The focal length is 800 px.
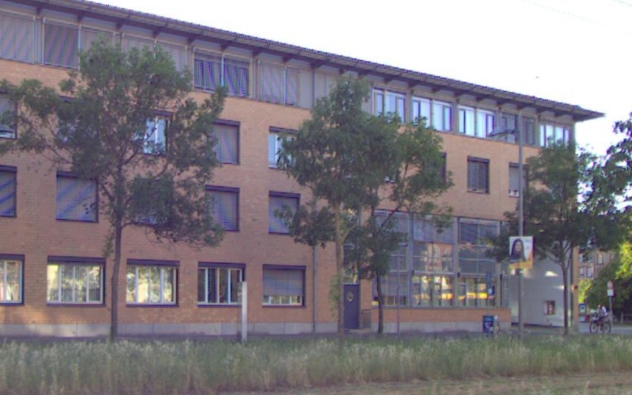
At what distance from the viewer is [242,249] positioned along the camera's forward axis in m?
39.1

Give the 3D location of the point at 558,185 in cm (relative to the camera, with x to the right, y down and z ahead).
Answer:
(1184, -44, 4297)

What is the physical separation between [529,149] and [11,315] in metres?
28.1

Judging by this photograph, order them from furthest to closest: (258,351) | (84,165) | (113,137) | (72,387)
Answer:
(113,137) > (84,165) > (258,351) > (72,387)

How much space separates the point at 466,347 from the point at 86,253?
2059cm

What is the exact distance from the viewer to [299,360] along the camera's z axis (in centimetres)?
1454

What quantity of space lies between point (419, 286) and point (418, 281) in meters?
0.31

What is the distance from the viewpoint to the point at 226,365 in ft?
44.6

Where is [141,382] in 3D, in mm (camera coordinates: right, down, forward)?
(-2758, 2808, 12270)

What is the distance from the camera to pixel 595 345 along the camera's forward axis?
65.0ft

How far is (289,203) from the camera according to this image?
136 feet

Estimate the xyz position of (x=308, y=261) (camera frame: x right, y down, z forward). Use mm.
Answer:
(-462, 3189, 41699)

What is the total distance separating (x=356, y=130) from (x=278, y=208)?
16917 mm

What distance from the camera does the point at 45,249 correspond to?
32475 mm

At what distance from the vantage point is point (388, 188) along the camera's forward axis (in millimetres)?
37169

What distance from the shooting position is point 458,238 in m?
49.4

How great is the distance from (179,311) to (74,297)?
5.20m

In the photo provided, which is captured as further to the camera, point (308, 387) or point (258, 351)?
point (258, 351)

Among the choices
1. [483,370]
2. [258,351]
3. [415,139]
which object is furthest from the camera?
[415,139]

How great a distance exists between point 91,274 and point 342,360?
22.1 metres

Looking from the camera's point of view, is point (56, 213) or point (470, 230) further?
point (470, 230)

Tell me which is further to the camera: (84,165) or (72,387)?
(84,165)

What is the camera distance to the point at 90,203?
29.5 metres
